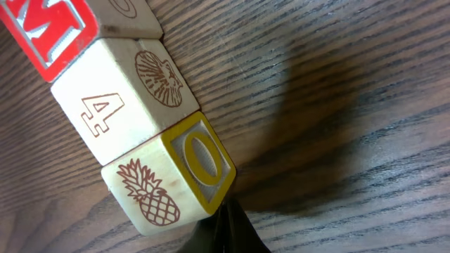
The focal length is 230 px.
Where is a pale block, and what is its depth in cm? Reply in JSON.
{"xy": [169, 179], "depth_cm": 6.7}
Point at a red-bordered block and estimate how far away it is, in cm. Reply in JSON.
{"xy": [52, 25], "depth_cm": 6.5}
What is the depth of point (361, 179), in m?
0.081
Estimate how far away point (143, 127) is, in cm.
6.6
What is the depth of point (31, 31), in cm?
6.8
